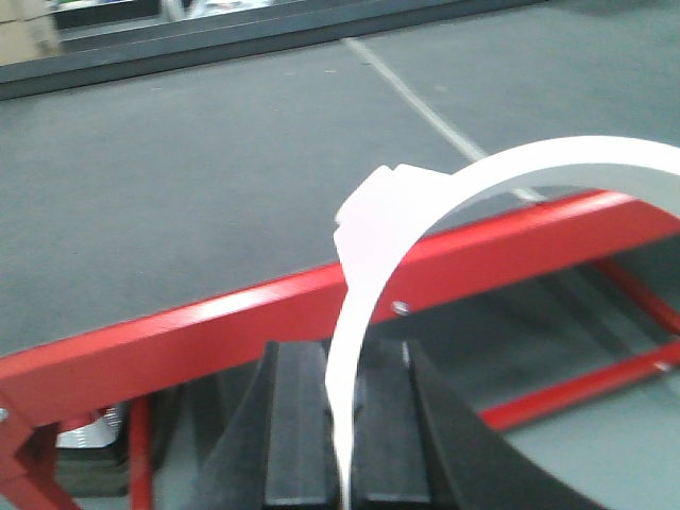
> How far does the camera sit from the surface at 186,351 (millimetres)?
I'd estimate 625 mm.
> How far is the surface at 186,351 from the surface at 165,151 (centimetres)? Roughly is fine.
~48 cm
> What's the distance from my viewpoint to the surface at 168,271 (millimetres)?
Close to 689 mm.
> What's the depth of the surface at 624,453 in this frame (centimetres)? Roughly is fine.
It's about 102 cm away.
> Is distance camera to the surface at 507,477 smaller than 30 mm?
No.
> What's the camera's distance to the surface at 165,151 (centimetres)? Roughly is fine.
Estimated at 98 cm.
